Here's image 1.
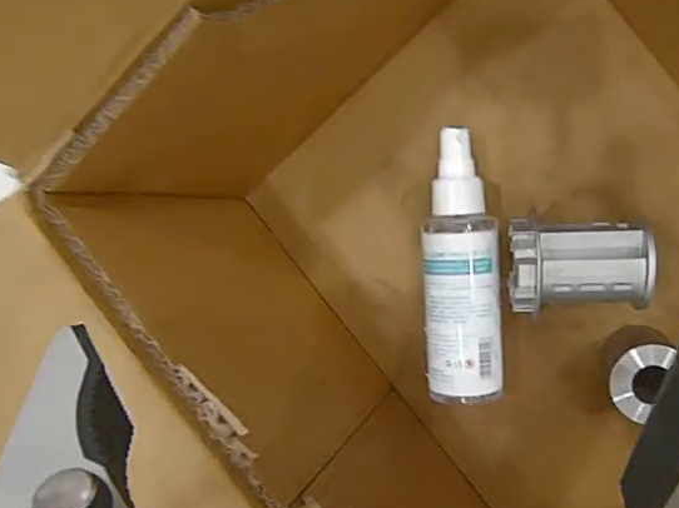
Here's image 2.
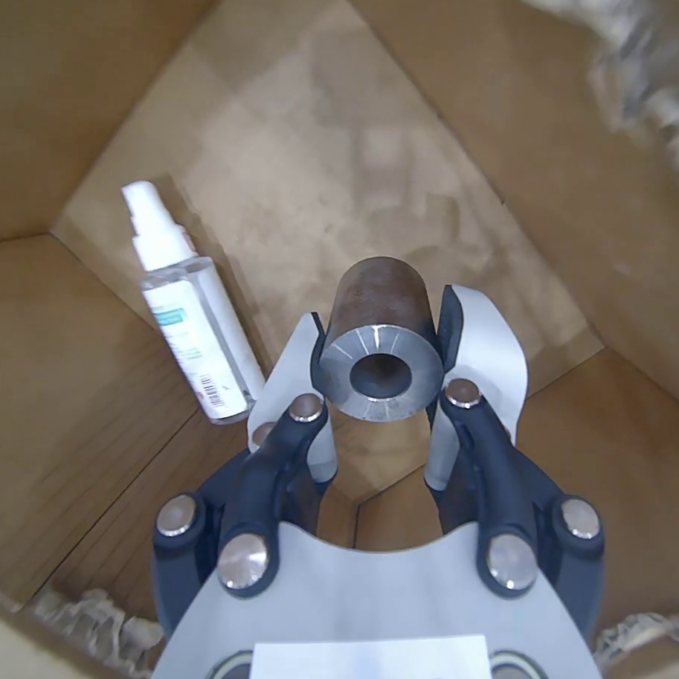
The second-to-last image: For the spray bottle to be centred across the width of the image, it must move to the left.
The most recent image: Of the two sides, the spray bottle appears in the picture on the left.
